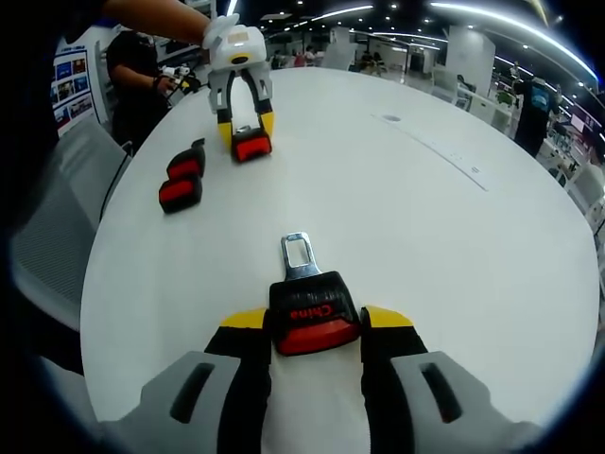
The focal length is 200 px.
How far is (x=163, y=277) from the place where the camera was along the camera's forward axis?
0.145 metres

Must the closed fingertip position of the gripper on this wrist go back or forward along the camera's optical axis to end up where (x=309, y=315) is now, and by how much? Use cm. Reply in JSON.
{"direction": "back", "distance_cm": 2.3}

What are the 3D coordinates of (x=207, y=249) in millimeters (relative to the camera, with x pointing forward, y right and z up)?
(167, -93, -24)

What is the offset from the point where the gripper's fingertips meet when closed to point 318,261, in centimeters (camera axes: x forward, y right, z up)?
(3.2, 0.4, 3.1)

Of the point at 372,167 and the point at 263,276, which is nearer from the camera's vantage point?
the point at 263,276

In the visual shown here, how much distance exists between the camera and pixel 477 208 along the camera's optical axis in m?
0.194

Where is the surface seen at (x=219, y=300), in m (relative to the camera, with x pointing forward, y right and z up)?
(0.134, -0.068, -0.059)

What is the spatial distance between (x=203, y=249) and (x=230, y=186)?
3.66 inches

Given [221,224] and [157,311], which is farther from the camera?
[221,224]

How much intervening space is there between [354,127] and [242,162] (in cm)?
21.3

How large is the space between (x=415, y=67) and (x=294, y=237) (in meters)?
5.468

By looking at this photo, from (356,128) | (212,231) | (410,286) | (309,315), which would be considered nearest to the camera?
(309,315)

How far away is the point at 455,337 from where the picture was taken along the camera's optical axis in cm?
10.2

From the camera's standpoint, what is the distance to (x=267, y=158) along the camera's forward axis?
10.59 inches

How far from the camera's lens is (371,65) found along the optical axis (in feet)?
11.214

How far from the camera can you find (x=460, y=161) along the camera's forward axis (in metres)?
0.264

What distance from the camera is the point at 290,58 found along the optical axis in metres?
3.314

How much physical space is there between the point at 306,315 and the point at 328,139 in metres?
0.275

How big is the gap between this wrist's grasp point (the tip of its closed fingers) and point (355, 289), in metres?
0.036

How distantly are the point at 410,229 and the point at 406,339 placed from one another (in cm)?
13.0

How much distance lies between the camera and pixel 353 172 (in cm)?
24.0

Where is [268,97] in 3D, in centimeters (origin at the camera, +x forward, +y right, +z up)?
(25.1, -5.9, 18.7)

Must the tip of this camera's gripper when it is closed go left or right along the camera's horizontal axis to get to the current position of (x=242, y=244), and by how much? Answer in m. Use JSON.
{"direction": "left", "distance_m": 0.063}

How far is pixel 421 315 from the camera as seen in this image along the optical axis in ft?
0.394

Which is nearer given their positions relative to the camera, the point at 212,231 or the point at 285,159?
the point at 212,231

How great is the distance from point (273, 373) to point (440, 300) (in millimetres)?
136

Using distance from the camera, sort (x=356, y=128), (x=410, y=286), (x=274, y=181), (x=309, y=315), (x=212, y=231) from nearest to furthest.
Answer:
(x=309, y=315) → (x=410, y=286) → (x=212, y=231) → (x=274, y=181) → (x=356, y=128)
